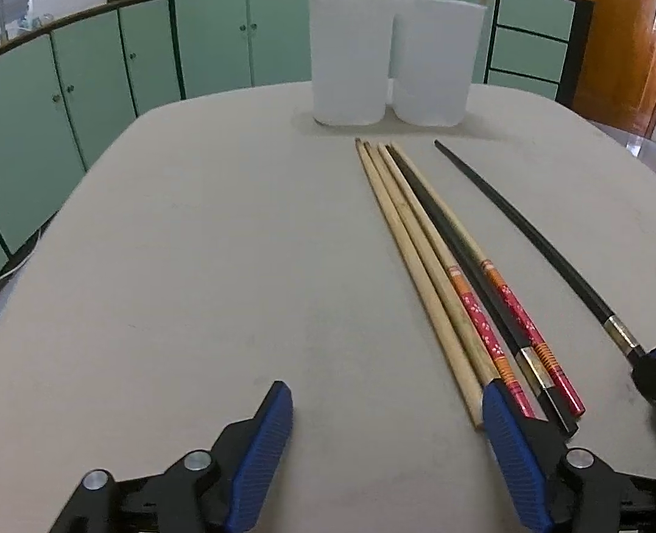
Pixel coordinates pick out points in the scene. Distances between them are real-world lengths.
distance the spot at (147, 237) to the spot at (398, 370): 171 mm
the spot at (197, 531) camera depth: 56 mm
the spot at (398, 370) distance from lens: 140 mm
